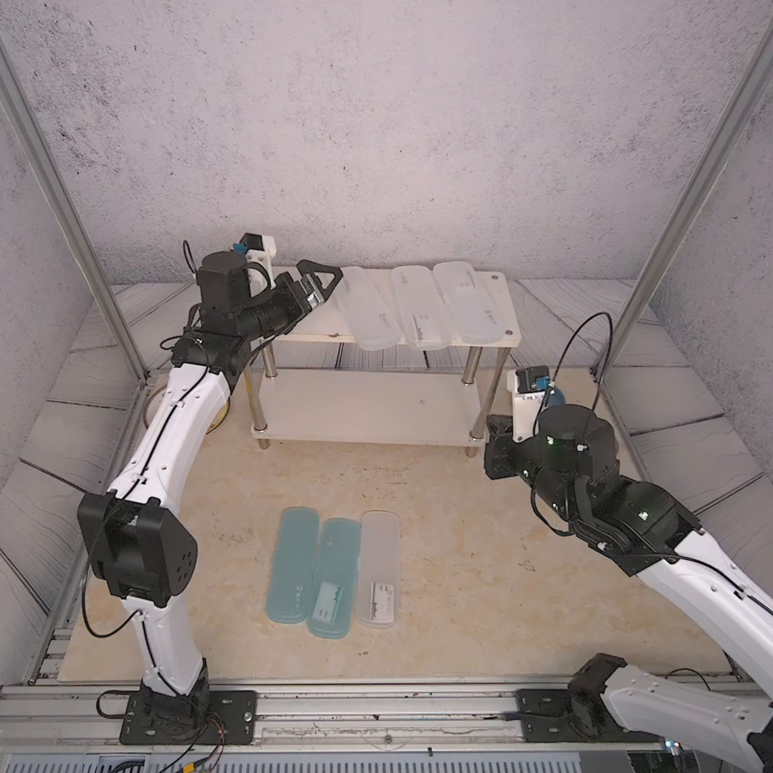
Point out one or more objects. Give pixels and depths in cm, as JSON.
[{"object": "teal pencil case", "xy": [295, 550], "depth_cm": 93.1}, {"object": "aluminium base rail", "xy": [396, 719], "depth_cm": 75.7}]
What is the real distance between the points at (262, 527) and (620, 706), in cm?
63.3
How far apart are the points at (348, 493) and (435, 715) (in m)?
0.417
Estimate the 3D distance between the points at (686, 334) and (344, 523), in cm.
77.9
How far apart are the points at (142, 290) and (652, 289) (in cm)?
112.7
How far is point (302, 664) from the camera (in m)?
0.805
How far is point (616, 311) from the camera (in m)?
1.140
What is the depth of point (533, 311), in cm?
114.7
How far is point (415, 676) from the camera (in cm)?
79.5
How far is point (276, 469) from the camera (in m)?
1.052
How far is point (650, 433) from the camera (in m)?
1.090
